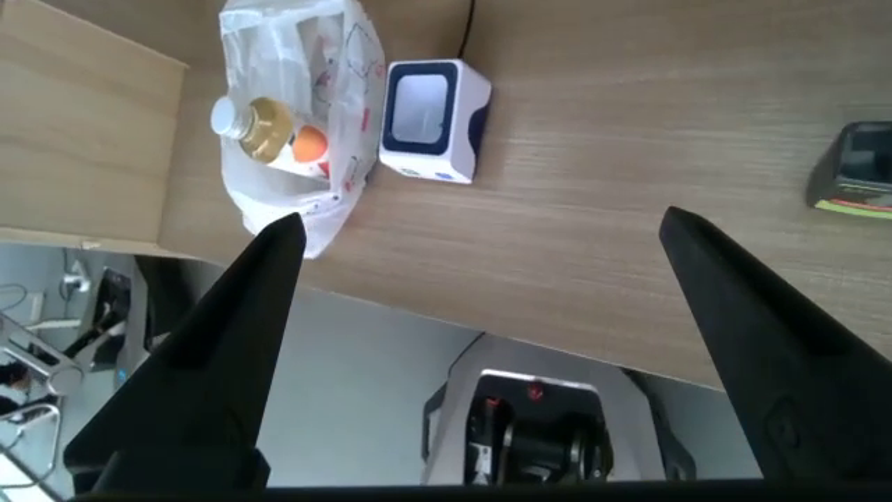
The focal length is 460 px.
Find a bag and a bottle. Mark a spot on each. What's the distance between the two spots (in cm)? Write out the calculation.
Bag: at (301, 43), depth ≈ 60.0 cm
Bottle: at (283, 141), depth ≈ 46.9 cm
Difference across the image ≈ 16.2 cm
Depth difference = 60.0 - 46.9 = 13.1 cm
Straight-line distance = √(difference across the image² + depth difference²) = √(16.2² + 13.1²) = 20.8 cm
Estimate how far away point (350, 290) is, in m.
0.552
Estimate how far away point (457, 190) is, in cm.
49.1
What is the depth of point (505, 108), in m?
0.474
